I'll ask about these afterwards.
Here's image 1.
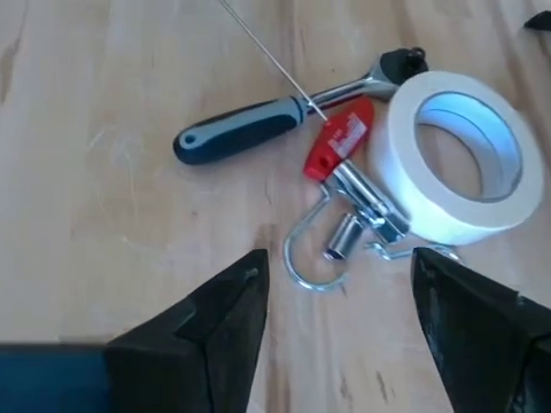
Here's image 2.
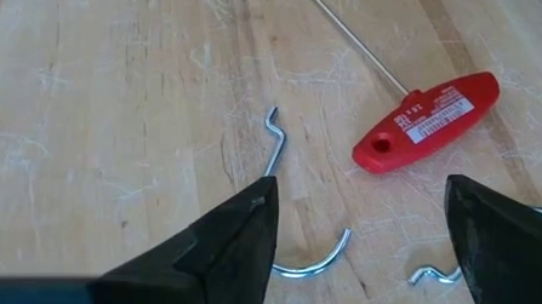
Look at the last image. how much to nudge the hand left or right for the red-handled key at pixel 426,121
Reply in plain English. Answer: The TCP must translate sideways to align with the red-handled key at pixel 426,121, by 0.031m right.
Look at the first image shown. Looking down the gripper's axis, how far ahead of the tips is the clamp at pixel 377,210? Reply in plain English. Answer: The approach-axis offset between the TCP and the clamp at pixel 377,210 is 0.111m.
